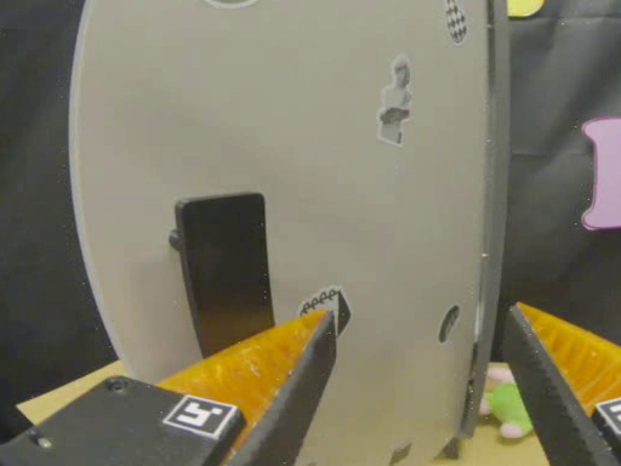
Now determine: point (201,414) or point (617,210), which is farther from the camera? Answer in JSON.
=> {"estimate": "point (617,210)"}
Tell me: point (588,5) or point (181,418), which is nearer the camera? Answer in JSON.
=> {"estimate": "point (181,418)"}
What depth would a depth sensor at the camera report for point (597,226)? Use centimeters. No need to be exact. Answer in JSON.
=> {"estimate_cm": 79}
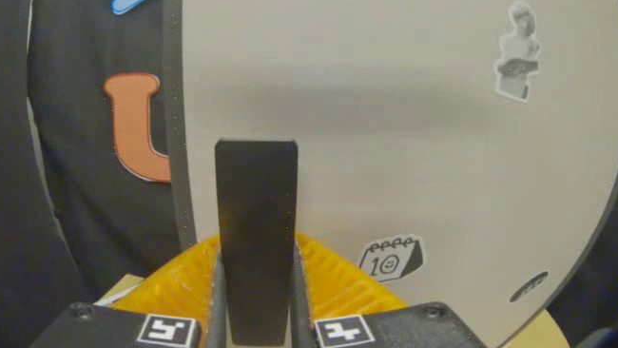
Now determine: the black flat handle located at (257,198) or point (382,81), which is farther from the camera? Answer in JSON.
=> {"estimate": "point (382,81)"}
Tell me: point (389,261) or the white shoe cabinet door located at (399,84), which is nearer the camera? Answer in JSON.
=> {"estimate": "white shoe cabinet door located at (399,84)"}
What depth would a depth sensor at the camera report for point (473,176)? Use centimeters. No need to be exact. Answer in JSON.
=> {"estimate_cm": 16}
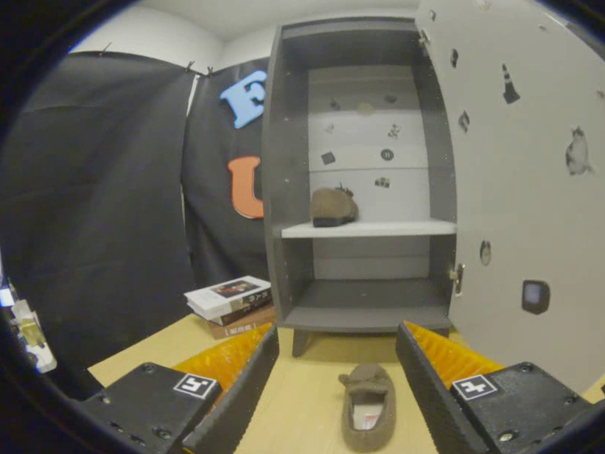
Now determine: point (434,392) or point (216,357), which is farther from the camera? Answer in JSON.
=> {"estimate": "point (216,357)"}
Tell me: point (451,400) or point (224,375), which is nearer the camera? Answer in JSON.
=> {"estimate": "point (451,400)"}
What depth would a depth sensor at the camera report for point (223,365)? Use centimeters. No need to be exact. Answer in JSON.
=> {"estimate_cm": 9}
